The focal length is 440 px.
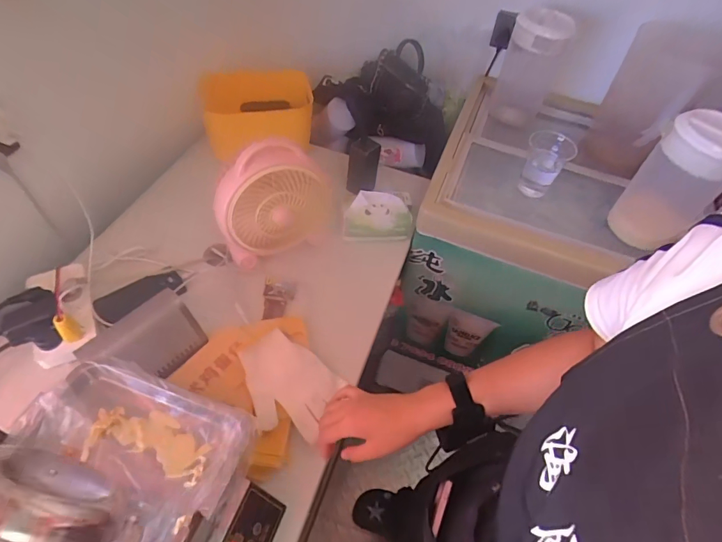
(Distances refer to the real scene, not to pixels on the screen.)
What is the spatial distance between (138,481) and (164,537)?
7.3 centimetres

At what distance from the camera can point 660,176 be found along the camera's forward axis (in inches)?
30.62

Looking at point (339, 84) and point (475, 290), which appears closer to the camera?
point (475, 290)

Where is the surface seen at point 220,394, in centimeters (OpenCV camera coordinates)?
(-22.3, 19.5, 68.8)

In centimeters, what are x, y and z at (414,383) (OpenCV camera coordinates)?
(18.1, 37.9, 147.2)

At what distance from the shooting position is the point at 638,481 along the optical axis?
22.7cm

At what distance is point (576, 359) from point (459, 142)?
26.19 inches

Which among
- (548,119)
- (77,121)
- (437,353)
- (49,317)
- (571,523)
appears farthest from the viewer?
(437,353)

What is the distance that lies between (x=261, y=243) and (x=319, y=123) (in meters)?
0.46

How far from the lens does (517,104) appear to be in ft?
3.63

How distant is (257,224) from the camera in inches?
30.79

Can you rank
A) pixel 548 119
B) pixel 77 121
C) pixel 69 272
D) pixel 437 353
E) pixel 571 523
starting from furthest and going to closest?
pixel 437 353
pixel 548 119
pixel 77 121
pixel 69 272
pixel 571 523

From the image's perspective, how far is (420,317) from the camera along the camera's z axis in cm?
112.5

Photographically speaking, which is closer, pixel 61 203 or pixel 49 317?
pixel 49 317

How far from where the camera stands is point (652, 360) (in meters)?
0.27

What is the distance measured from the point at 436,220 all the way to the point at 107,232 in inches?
31.99

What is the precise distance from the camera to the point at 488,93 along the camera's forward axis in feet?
3.65

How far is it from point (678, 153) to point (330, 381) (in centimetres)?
65.5

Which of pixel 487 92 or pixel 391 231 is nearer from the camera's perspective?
pixel 391 231

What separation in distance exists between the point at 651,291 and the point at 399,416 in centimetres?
30.8

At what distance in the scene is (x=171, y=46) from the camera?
2.587ft

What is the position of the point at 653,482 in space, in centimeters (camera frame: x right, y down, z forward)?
(14.7, 10.6, 21.8)

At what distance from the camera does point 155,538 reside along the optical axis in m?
0.50
